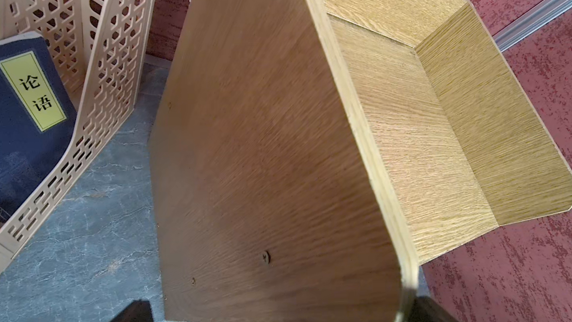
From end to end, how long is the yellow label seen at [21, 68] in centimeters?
8.5 centimeters
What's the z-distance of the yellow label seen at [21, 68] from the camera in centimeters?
27.2 centimeters
